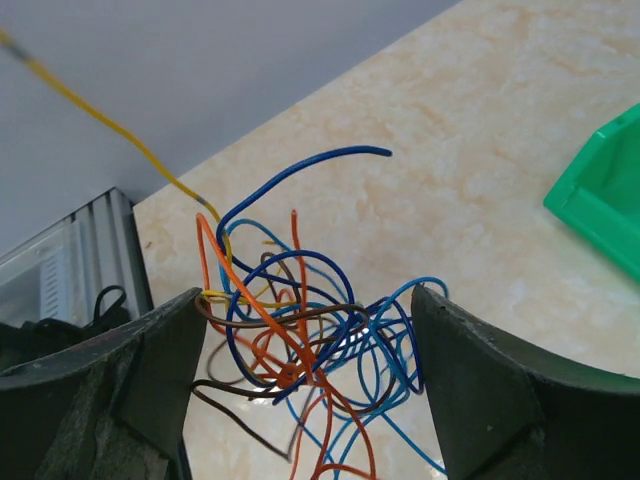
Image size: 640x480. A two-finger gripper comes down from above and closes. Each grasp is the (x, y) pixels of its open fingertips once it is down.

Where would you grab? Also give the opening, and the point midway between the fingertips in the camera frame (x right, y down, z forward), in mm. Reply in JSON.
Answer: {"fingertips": [[258, 185], [286, 194]], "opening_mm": 45, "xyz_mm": [-56, -63, 458]}

